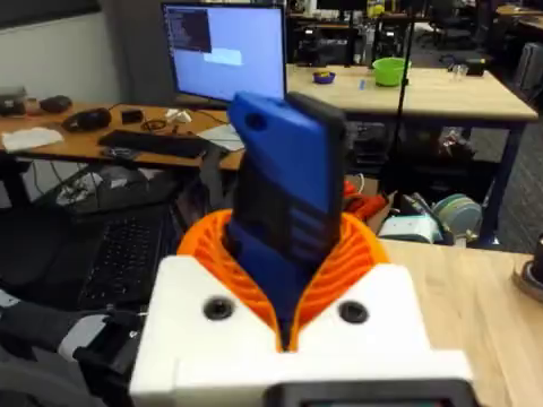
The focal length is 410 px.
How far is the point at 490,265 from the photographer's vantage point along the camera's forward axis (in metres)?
0.88

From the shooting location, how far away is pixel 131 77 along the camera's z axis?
437.5 centimetres

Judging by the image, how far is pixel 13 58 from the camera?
114.78 inches

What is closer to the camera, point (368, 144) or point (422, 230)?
point (422, 230)

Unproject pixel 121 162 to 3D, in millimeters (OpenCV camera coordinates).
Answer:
(-634, -175, 1749)

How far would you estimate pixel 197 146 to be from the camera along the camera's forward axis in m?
1.85

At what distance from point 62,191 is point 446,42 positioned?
5855 mm

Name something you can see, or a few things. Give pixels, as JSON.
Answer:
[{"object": "slim bright blue screwdriver", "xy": [284, 180]}]

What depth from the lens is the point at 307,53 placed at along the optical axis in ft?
11.84

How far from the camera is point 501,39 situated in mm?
6233

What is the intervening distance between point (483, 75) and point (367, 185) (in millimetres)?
2461

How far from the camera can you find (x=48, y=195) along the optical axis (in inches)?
133.70

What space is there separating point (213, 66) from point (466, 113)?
1.52 meters

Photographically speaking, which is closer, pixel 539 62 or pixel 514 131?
pixel 514 131

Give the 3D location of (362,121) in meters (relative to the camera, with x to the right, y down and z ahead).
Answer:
(0.566, -0.510, 2.562)

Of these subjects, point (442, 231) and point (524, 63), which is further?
point (524, 63)

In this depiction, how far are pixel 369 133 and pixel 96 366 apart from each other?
3557mm

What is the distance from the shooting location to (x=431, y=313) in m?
0.76
